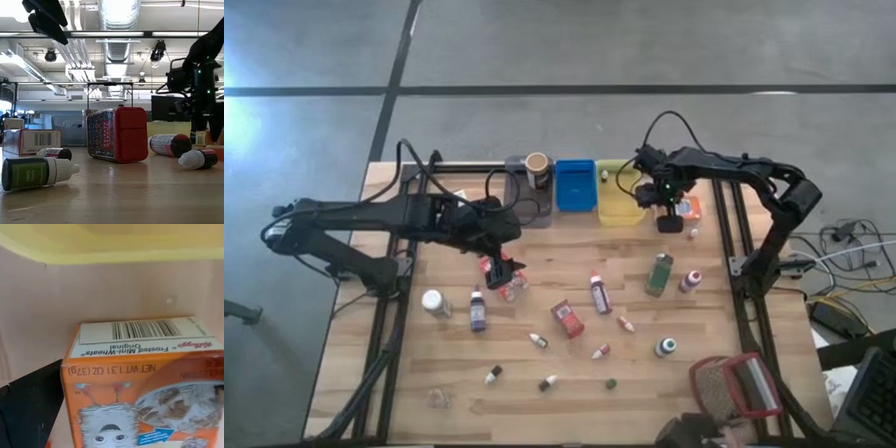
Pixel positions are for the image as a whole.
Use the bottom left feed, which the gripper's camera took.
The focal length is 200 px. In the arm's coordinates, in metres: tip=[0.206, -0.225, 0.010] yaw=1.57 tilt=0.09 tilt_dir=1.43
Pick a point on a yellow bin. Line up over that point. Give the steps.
Yellow bin: at (142, 242)
Where the gripper would land: (147, 369)
Gap right in the image ≈ -0.002 m
Gap up in the image ≈ 0.064 m
Image right, in the arm's axes = (cos(yaw), sin(yaw)) = (cos(1.57), sin(1.57)) = (0.001, 1.000)
Image up, in the arm's axes = (-sin(yaw), cos(yaw)) = (-1.000, 0.001)
Move = gap right × image right + gap up × image up = -0.002 × (0.001, 1.000) + 0.064 × (-1.000, 0.001) = (-0.064, -0.002) m
Target = tip + move = (0.206, -0.225) + (-0.064, -0.002) = (0.142, -0.227) m
Length of the move = √((-0.064)² + (-0.002)²) = 0.064 m
Lined up already (within 0.02 m)? 0.064 ≥ 0.02, so no
